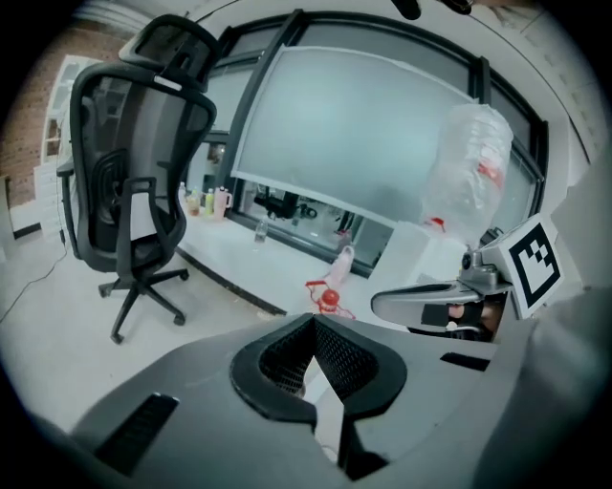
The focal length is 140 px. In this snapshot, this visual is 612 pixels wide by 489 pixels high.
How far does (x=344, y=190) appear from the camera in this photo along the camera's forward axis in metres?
0.896

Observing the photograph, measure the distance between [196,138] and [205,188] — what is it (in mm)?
1124

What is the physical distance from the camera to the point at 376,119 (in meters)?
0.696

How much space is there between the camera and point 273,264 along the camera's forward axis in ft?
2.587

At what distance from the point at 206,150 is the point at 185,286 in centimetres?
133.0

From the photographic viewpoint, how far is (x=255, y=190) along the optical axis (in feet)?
3.848

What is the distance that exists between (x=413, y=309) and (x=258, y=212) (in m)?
1.296

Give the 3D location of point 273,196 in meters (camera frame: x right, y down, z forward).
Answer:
(-0.296, -0.391, 1.136)

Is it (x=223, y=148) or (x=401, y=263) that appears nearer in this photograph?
(x=401, y=263)

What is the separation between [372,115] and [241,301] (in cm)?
151.1

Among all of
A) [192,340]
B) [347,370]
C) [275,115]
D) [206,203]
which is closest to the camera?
[347,370]

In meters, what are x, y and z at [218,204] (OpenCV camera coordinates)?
(-0.686, -0.292, 0.959)

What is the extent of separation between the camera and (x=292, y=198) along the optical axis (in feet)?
3.576

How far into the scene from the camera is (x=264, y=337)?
70mm

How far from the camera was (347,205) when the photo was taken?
0.916 m

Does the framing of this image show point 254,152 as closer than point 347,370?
No

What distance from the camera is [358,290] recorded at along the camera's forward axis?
799 millimetres
